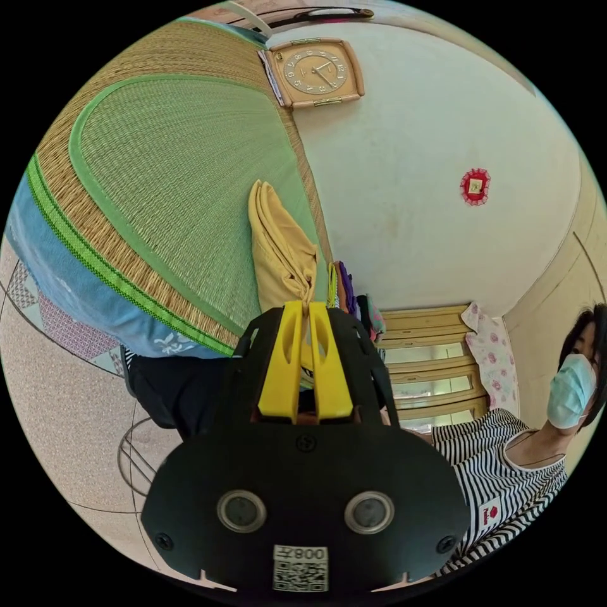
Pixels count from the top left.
Q1. I'm wondering how far the point at (408, 409) is from the point at (377, 317).
1: 3.57 metres
2: 2.03 metres
3: 1.16 metres
4: 0.66 metres
A1. 3

Q2. I'm wondering how far the point at (427, 212) is from the point at (311, 157).
1: 0.48 metres
2: 0.26 metres
3: 1.70 metres
4: 0.91 metres
A2. 4

Q3. I'm wondering how far the point at (410, 325) is from the point at (396, 335).
1: 0.40 metres
2: 0.23 metres
A3. 2

Q4. Which is closer to the camera if you compare the point at (231, 268) and the point at (396, 335)?
1: the point at (396, 335)
2: the point at (231, 268)
A4. 2

Q5. Which is nearer in depth, the point at (408, 409) or the point at (427, 212)?
1: the point at (408, 409)
2: the point at (427, 212)
A5. 2

